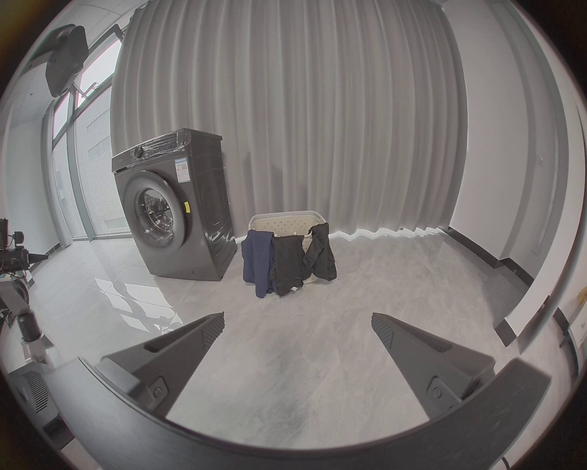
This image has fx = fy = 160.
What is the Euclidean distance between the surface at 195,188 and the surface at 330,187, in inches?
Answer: My estimate is 37 in.
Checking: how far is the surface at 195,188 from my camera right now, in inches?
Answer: I'd say 26 in.
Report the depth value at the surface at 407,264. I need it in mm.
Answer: Its depth is about 990 mm.
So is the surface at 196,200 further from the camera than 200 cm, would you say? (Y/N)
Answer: N
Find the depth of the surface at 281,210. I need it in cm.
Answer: 128 cm or so.
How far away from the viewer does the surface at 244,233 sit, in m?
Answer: I'd estimate 1.39 m.
